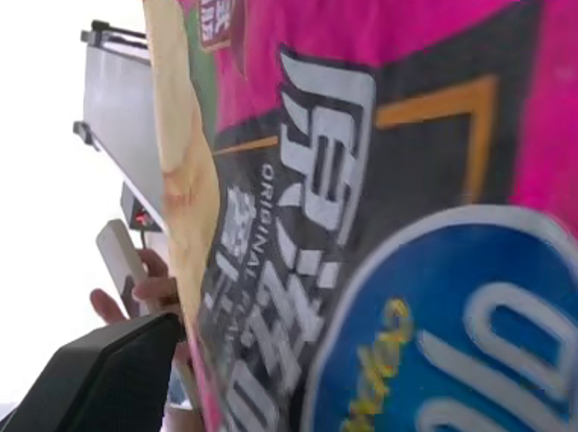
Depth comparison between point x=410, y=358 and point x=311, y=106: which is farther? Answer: point x=311, y=106
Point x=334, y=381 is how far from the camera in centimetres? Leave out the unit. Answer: 7.9
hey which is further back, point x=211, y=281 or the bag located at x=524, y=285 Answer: point x=211, y=281
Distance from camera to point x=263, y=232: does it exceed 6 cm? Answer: Yes
